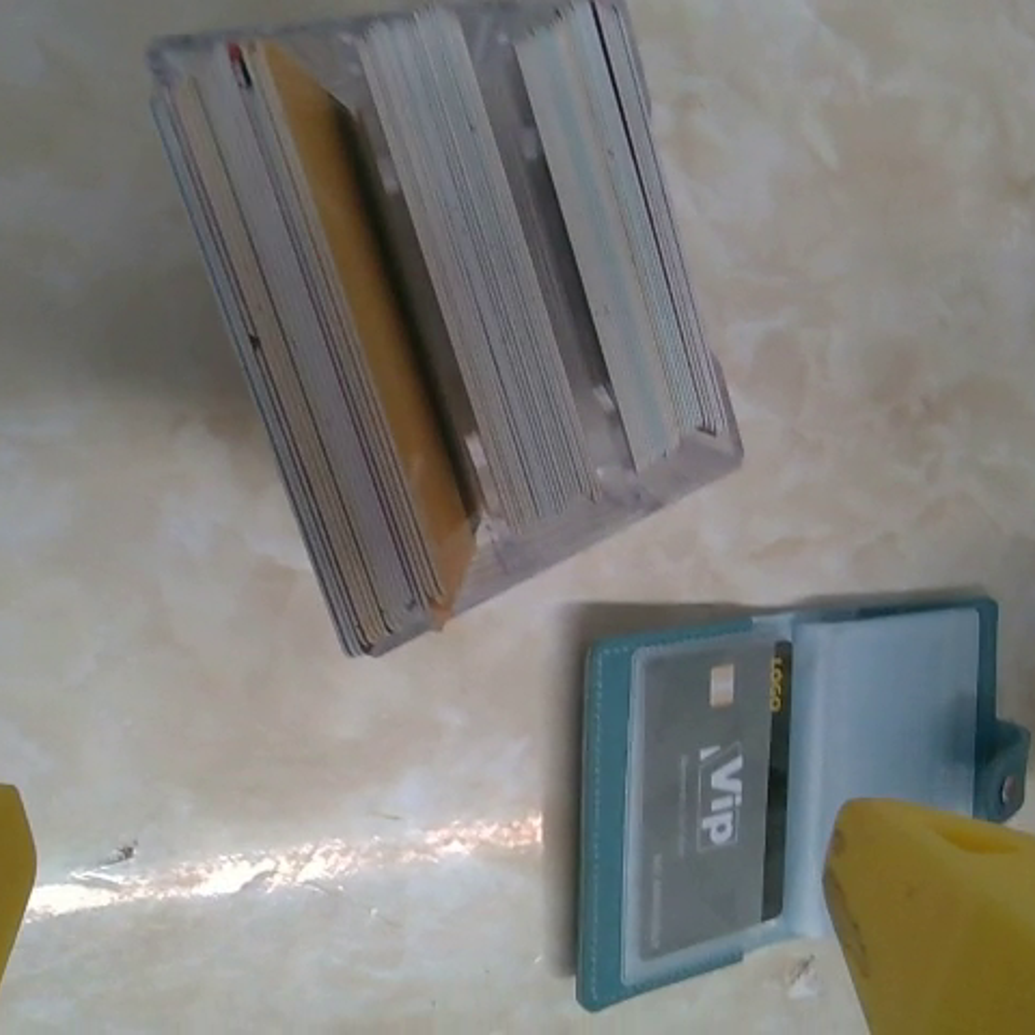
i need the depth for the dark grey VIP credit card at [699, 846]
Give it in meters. About 0.238 meters.
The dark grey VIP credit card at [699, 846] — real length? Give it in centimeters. About 8.8 centimeters.
